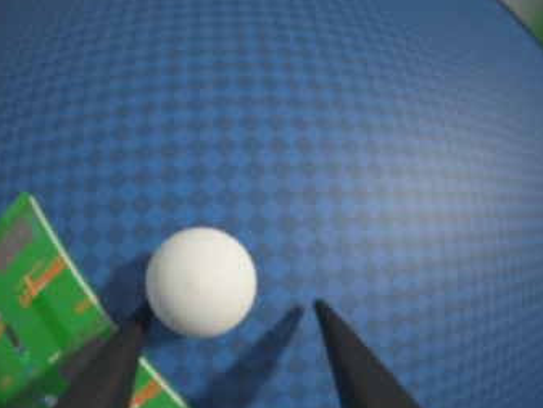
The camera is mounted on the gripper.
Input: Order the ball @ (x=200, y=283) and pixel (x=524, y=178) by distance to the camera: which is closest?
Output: ball @ (x=200, y=283)
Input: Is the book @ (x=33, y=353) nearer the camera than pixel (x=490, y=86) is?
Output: Yes.
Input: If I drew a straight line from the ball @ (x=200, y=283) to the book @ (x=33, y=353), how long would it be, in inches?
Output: 4.4
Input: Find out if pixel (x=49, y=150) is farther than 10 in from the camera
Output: No.
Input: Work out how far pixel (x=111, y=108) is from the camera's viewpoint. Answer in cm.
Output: 15.3
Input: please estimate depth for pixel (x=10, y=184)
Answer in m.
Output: 0.128
